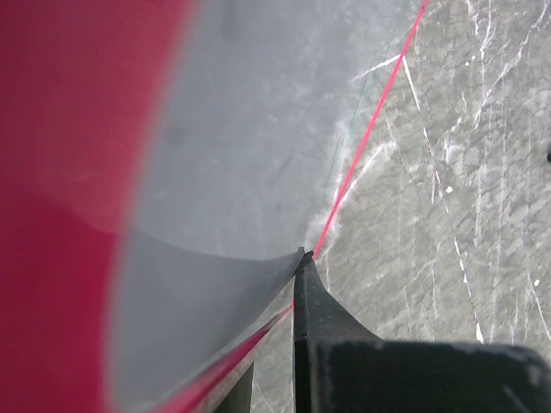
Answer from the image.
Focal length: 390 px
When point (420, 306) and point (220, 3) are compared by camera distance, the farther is point (420, 306).
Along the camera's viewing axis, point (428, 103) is 34 centimetres out.
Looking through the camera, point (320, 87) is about 31 centimetres away.
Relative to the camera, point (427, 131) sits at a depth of 34 centimetres.
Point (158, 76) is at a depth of 27 centimetres.
